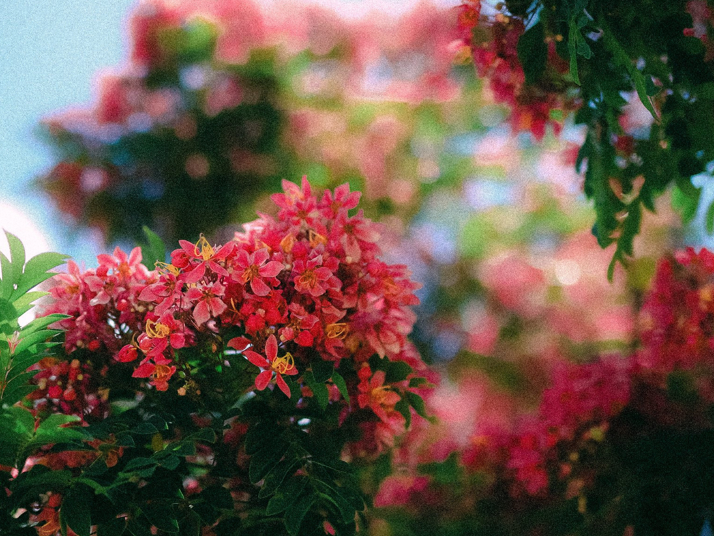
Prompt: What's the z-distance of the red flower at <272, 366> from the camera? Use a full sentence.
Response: The red flower at <272, 366> appears at a camera distance of 55.4 centimeters.

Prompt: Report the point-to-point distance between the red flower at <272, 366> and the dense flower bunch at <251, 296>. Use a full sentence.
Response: A string stretched from the red flower at <272, 366> to the dense flower bunch at <251, 296> would measure 4.9 centimeters.

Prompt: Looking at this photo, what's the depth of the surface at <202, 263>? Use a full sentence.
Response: The surface at <202, 263> appears at a camera distance of 56.3 centimeters.

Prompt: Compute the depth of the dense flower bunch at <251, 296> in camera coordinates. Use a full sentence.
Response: The dense flower bunch at <251, 296> appears at a camera distance of 56.9 centimeters.

